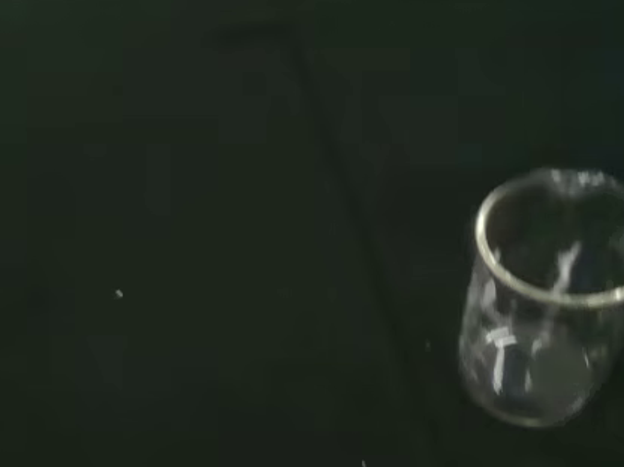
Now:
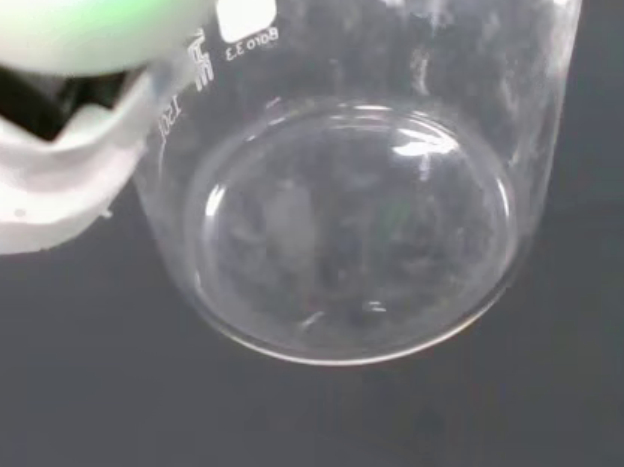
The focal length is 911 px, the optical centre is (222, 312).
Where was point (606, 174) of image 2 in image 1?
out of view
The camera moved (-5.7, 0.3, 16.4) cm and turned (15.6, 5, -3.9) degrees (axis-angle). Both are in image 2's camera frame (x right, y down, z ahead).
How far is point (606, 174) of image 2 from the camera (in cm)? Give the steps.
Same point in image 1: out of view, so can't triangulate
Depth by eye ≈ 52.3 cm
